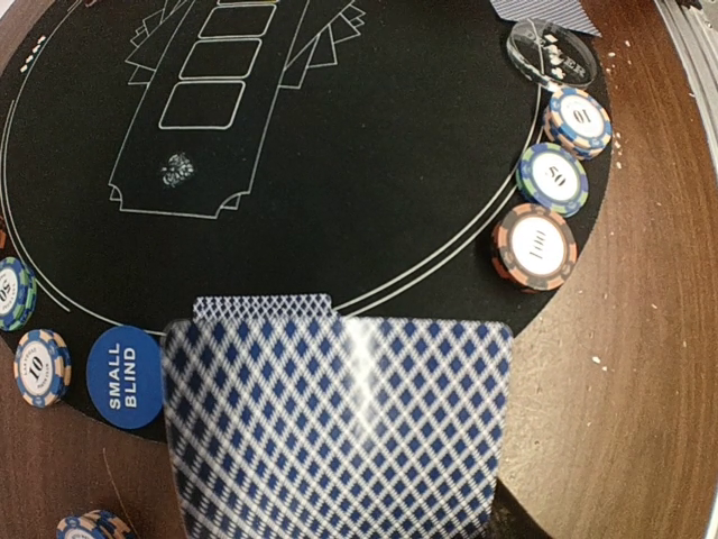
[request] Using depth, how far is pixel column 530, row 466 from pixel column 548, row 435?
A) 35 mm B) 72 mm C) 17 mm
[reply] C)
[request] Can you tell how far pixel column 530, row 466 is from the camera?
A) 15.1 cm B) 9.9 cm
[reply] A)
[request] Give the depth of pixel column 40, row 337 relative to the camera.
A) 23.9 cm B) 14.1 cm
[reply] B)
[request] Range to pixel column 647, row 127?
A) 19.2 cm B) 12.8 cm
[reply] A)
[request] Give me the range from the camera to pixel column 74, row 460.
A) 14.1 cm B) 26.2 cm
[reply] A)
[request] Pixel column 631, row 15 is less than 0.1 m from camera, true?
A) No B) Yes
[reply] A)
